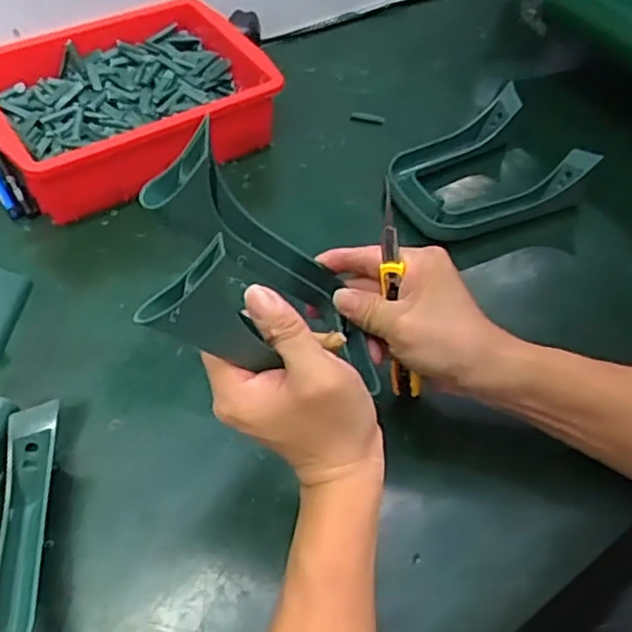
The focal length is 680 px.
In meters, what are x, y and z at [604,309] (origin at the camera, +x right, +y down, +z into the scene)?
(0.249, -0.006, 0.583)

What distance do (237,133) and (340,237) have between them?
0.136 metres

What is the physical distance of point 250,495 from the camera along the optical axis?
44.6cm

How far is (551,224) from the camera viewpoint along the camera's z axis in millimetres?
623

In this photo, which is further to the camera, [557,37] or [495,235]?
[557,37]

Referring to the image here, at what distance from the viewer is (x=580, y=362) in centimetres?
43.0

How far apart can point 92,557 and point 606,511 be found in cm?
33.5

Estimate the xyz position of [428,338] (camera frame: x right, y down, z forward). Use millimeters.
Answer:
(67, 13, 404)

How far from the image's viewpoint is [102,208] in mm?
601

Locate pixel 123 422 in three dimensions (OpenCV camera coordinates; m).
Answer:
(-0.135, 0.075, 0.477)

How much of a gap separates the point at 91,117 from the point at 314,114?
222 mm

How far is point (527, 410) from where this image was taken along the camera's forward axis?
42.7 centimetres

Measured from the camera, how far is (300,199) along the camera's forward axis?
618 mm

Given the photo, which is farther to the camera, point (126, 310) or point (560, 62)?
point (560, 62)

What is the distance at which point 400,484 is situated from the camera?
46.1 centimetres

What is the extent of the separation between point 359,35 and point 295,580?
0.683m

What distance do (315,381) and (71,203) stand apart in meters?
0.363

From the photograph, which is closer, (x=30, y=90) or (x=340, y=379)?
(x=340, y=379)

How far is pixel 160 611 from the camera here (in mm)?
403

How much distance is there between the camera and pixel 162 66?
2.251 feet

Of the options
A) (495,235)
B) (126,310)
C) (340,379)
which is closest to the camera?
(340,379)

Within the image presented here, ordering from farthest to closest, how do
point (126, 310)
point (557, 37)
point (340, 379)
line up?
point (557, 37), point (126, 310), point (340, 379)

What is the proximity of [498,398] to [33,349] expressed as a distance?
0.340 m
